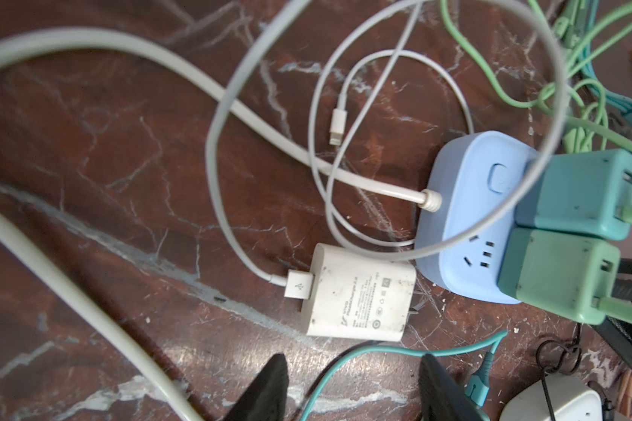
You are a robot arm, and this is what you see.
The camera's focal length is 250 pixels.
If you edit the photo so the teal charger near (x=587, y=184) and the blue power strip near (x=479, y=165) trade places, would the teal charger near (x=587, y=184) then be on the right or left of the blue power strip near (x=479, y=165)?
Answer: Left.
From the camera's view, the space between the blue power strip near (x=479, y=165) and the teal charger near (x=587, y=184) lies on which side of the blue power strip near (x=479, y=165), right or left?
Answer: Right.
